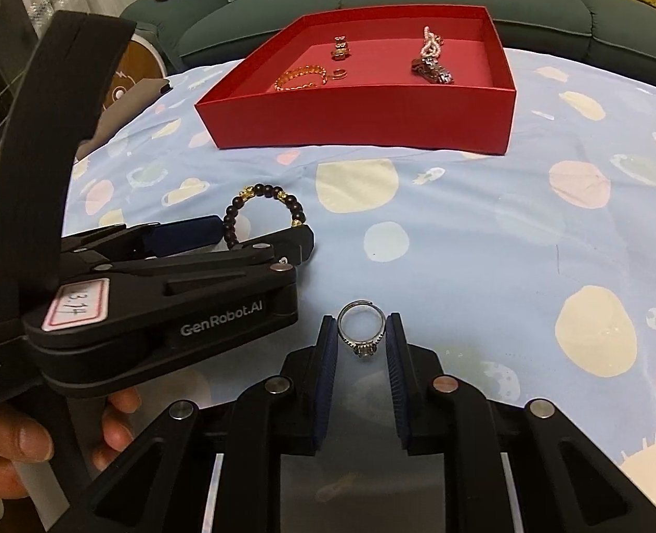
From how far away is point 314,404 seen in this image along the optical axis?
0.079m

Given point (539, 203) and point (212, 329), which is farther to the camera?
point (539, 203)

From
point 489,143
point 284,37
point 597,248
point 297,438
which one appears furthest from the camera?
point 284,37

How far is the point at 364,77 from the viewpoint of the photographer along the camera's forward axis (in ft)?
0.907

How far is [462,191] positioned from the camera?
6.72 inches

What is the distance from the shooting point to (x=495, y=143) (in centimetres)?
17.3

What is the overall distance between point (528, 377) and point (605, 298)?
0.199 ft

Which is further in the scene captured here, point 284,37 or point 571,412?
point 284,37

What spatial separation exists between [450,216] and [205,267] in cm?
12.7

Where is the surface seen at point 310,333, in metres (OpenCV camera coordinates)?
(-0.009, 0.032, 0.152)

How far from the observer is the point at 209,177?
0.804ft

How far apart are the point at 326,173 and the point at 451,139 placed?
85mm

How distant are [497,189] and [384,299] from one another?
3.78 inches

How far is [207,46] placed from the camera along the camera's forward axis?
89.7cm

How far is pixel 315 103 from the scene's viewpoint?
19.3 cm

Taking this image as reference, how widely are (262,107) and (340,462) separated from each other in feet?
0.729

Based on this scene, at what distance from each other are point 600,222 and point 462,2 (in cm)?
77.4

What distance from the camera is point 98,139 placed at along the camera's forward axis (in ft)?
1.290

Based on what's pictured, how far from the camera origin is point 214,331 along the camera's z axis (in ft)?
0.291

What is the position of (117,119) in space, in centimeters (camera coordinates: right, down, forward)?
(-36.3, -23.4, 41.1)

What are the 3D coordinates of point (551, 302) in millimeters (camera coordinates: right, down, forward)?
(105, 19, 124)

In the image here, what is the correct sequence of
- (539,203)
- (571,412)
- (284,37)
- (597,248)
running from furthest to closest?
1. (284,37)
2. (539,203)
3. (597,248)
4. (571,412)

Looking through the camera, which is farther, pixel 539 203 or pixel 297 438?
pixel 539 203
